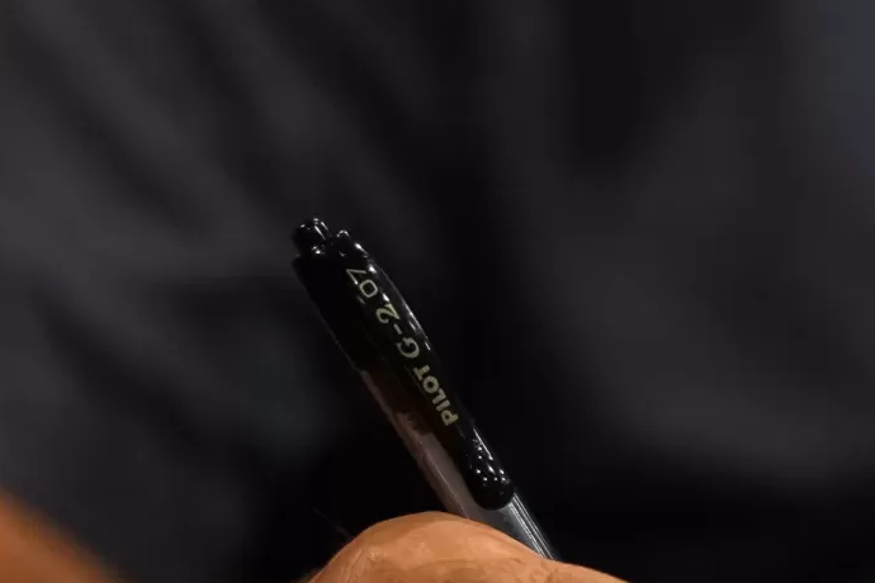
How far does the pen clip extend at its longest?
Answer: Approximately 44 millimeters
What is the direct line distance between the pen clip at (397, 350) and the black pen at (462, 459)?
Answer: Approximately 17 millimeters
